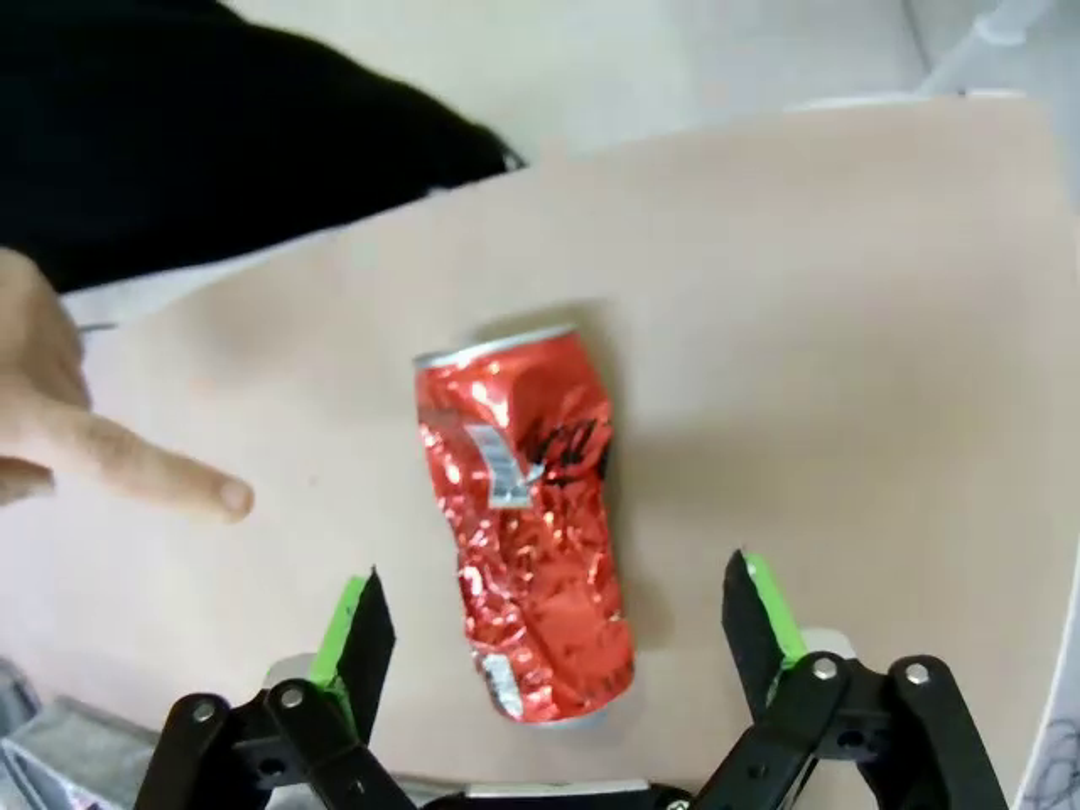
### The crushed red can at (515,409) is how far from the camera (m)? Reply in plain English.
The crushed red can at (515,409) sits 0.165 m from the camera.

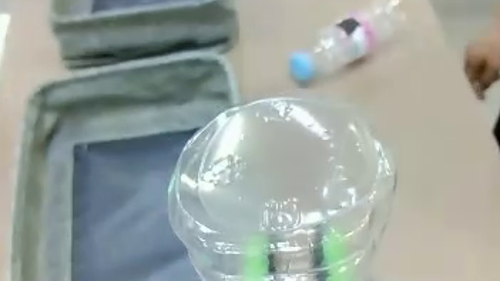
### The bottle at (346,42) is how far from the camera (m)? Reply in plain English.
The bottle at (346,42) sits 0.593 m from the camera.

